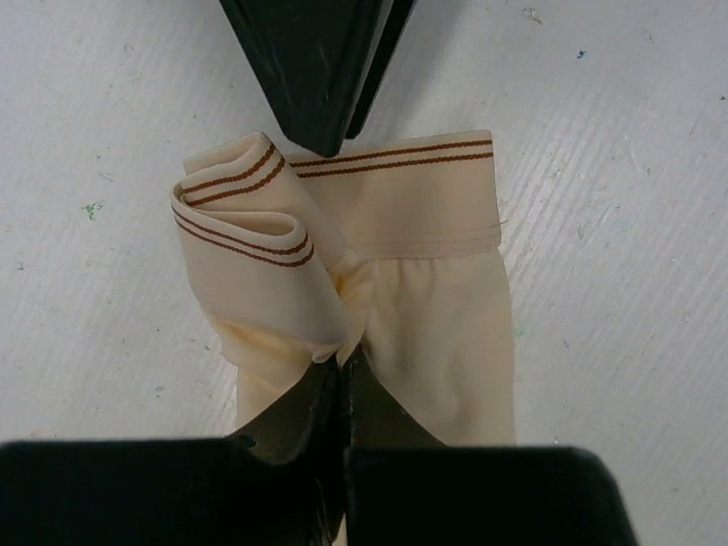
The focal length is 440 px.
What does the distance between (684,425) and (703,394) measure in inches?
0.52

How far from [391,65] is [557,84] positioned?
0.179ft

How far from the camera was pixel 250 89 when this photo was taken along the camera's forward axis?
5.71 inches

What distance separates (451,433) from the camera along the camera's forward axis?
155mm

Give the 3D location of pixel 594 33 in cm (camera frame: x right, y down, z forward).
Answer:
(7.2, -7.8, 14.1)

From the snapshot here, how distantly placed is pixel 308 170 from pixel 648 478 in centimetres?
16.2

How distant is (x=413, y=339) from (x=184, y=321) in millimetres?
80

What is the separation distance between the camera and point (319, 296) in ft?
0.438

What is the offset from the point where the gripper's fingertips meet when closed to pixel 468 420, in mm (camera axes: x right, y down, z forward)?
(42, 26, 6)

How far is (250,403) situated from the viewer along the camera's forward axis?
0.504 ft

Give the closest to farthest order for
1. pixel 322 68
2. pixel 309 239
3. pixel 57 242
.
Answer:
pixel 322 68 → pixel 309 239 → pixel 57 242

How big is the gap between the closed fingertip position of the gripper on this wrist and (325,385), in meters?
0.045

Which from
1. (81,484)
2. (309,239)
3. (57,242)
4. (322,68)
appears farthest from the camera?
(57,242)

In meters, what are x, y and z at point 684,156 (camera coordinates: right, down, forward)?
(0.104, -0.040, 0.145)

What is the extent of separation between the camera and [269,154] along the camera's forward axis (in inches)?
5.15

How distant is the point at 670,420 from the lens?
0.512 feet

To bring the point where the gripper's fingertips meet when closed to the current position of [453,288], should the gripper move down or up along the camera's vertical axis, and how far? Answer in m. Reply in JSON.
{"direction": "up", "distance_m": 0.021}

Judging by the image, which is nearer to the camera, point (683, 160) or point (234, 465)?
point (234, 465)

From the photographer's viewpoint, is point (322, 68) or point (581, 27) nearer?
point (322, 68)

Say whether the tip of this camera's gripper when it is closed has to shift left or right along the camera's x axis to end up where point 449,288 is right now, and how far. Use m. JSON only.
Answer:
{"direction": "right", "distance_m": 0.034}

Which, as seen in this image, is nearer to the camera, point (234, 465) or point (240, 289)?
point (234, 465)

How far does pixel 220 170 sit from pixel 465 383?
10.5 cm

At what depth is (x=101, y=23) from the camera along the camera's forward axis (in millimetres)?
143

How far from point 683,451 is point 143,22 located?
9.33 inches

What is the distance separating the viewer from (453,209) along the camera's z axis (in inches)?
5.69

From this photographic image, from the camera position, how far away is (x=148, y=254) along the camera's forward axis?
0.152 meters

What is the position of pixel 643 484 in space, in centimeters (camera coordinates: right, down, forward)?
(9.9, 7.5, 15.9)
